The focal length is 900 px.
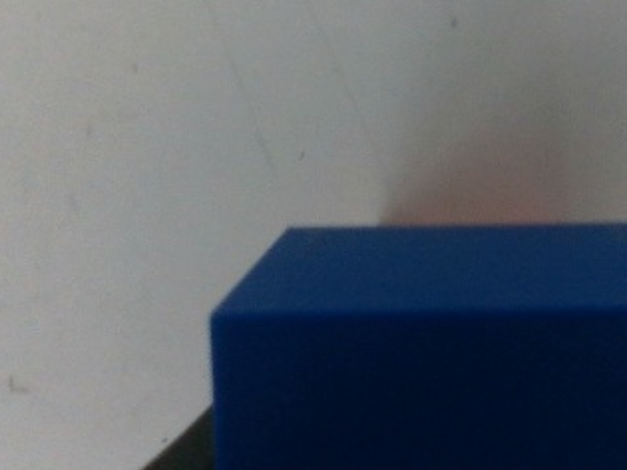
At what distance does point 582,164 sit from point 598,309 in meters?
0.130

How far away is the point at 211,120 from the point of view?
0.230 meters

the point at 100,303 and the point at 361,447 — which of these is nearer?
the point at 361,447

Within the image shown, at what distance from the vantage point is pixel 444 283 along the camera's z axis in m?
0.117

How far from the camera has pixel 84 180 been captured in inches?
9.15

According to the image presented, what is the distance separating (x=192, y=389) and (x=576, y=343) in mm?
146

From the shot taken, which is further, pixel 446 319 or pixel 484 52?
pixel 484 52

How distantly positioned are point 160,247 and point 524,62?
0.339 feet

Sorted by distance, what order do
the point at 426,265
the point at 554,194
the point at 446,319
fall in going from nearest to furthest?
the point at 446,319 → the point at 426,265 → the point at 554,194

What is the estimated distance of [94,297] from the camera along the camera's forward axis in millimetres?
232

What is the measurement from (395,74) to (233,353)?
0.470 ft

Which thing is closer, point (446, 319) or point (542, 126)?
point (446, 319)

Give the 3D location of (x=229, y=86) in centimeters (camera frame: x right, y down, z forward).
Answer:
(-2.1, -3.7, 23.0)

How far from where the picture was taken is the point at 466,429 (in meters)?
0.100

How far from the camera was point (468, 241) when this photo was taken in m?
0.168

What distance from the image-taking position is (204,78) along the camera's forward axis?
230 millimetres

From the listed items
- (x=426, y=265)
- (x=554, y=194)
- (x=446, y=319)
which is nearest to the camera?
(x=446, y=319)

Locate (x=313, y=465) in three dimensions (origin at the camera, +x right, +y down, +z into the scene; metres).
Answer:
(0.000, 0.025, 0.100)

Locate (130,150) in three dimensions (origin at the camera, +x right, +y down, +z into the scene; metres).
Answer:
(-0.046, -0.021, 0.232)

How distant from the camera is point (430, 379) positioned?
100 mm

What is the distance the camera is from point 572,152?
0.224m

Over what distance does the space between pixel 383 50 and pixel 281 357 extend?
0.143 metres
